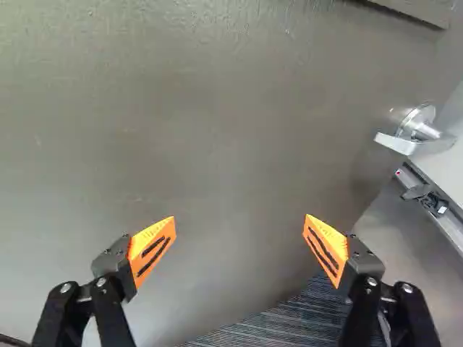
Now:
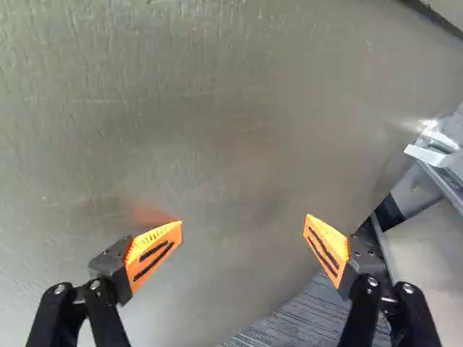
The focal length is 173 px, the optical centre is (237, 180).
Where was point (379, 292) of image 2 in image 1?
on the gripper
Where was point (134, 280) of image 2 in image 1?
on the gripper
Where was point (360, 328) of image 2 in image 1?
on the gripper
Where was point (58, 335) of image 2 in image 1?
on the gripper
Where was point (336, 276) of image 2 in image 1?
on the gripper
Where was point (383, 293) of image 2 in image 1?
on the gripper
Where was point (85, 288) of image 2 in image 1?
on the gripper
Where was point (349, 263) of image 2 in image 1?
on the gripper
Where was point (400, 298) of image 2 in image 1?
on the gripper
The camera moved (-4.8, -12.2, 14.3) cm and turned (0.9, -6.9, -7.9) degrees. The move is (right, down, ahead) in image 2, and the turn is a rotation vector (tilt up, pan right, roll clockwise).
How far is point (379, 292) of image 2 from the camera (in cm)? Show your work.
In image 1: it moves with the camera, so can't triangulate
Estimated depth ≈ 9.7 cm
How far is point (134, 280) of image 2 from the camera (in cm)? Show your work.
In image 1: it moves with the camera, so can't triangulate
Estimated depth ≈ 12.2 cm
